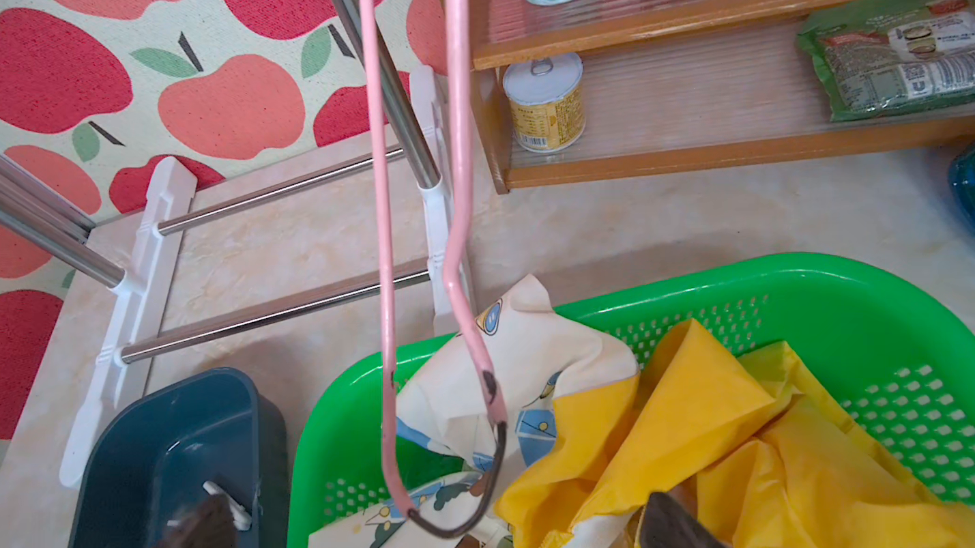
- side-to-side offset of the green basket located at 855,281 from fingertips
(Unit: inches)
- Right by 9 in
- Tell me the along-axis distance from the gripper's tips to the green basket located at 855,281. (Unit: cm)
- 16 cm
